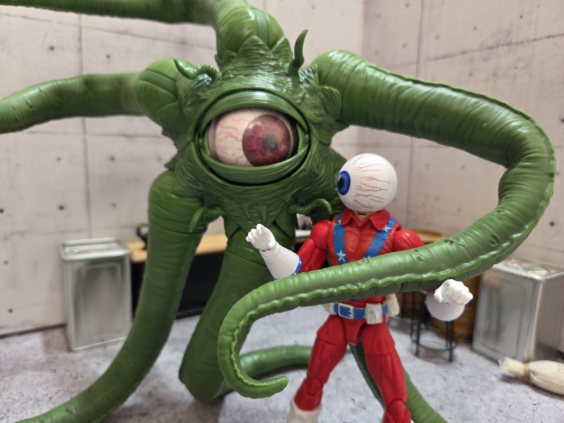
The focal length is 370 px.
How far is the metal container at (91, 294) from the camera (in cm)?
31.5
